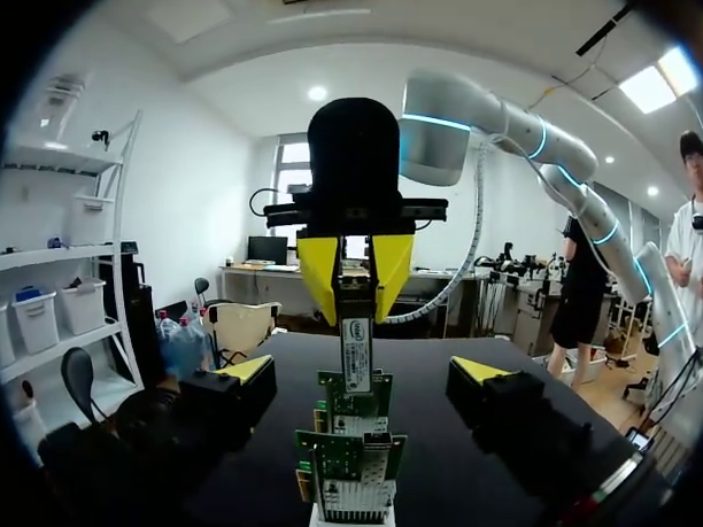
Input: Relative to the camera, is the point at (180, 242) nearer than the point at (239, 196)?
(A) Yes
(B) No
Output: (A)
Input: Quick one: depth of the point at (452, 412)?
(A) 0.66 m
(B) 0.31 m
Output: (B)
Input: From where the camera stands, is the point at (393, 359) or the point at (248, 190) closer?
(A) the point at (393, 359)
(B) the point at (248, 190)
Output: (A)
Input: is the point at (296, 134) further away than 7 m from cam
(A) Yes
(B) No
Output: (B)
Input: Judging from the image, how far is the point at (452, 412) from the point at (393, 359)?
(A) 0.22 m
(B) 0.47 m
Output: (A)
